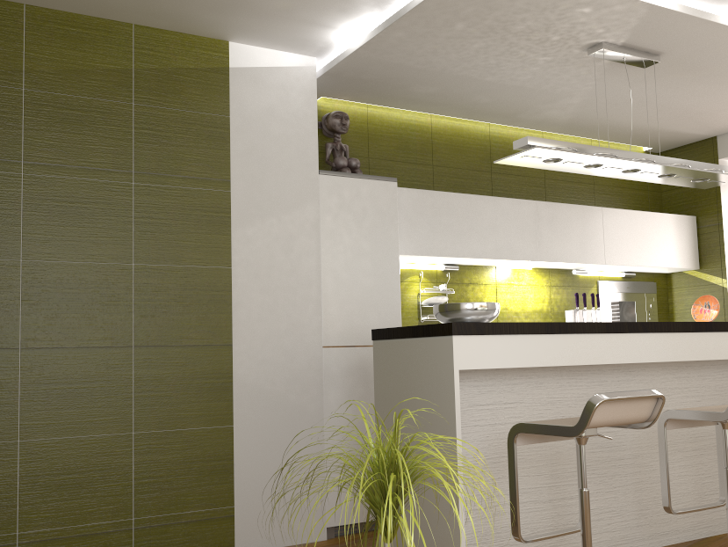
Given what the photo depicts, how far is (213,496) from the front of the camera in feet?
13.1

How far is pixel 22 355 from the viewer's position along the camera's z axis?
362cm

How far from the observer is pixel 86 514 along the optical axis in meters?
3.68

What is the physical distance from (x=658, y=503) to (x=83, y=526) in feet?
9.35

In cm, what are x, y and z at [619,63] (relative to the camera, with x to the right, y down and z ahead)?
(150, -123, 458)

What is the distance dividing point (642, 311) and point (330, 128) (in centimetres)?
312

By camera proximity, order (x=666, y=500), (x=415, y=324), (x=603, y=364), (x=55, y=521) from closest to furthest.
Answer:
1. (x=666, y=500)
2. (x=55, y=521)
3. (x=603, y=364)
4. (x=415, y=324)

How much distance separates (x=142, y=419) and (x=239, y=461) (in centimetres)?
56

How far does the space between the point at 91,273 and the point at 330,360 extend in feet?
4.54

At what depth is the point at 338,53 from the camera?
4.52 metres

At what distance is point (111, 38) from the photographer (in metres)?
3.99

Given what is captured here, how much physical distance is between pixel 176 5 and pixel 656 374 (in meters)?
3.08

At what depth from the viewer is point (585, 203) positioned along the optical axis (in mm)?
6197

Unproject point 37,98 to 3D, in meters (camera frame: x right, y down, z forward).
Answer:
(-1.58, -0.84, 3.78)

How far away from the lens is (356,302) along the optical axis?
4540mm

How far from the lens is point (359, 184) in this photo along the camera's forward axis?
182 inches

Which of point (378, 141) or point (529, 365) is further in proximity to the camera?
point (378, 141)

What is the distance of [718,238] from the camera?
6.17 meters

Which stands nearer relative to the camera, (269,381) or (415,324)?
(269,381)

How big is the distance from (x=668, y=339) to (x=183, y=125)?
2707 mm

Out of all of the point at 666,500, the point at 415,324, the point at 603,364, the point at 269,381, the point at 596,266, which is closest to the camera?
the point at 666,500

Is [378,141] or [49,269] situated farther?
[378,141]

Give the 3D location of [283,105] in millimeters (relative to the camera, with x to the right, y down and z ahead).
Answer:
(-459, -955, 4437)
